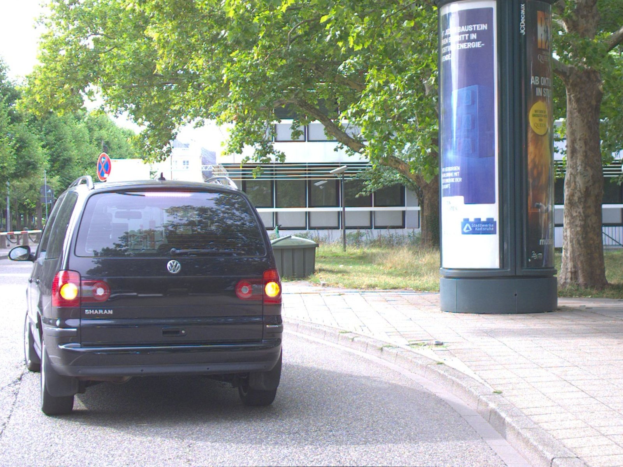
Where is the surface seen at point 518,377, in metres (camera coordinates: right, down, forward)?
(1.71, 1.18, 10.98)

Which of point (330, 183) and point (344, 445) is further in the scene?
point (330, 183)

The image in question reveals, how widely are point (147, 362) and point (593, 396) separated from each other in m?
3.32

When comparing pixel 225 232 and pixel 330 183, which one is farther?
pixel 330 183

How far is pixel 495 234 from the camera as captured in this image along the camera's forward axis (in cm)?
1690

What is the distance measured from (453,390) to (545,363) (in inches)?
43.0

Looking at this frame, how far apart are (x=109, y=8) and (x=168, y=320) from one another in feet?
101

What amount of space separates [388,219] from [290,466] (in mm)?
49189

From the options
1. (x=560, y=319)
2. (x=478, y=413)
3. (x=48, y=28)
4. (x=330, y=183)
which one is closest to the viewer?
(x=478, y=413)

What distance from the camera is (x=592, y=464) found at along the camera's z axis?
7.39 m

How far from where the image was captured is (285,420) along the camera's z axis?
9.75m

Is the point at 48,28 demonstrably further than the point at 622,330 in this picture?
Yes

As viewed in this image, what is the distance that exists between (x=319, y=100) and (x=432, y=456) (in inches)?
1579

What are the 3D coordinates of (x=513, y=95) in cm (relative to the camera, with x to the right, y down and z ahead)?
(255, -172, 1679)

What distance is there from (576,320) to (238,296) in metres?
7.75

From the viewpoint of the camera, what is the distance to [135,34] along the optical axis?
39.4 m

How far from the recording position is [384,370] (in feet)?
41.1

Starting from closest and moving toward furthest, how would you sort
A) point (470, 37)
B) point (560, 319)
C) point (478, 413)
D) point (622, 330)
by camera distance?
point (478, 413)
point (622, 330)
point (560, 319)
point (470, 37)

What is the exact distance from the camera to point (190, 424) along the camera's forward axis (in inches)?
378

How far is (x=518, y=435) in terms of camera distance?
8.61 metres

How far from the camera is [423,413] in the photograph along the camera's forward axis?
393 inches

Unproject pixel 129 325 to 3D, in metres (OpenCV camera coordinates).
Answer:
(-1.22, 0.61, 8.96)

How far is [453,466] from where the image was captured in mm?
7969
